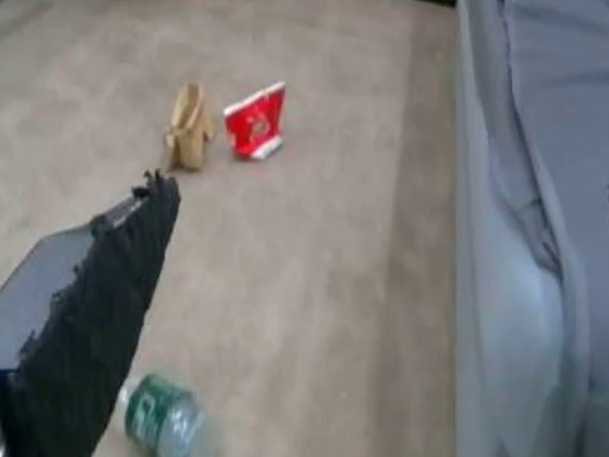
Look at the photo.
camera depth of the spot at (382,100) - 128.7 centimetres
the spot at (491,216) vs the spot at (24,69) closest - The spot at (491,216)
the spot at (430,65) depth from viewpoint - 145.0 centimetres
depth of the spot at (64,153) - 103.1 centimetres
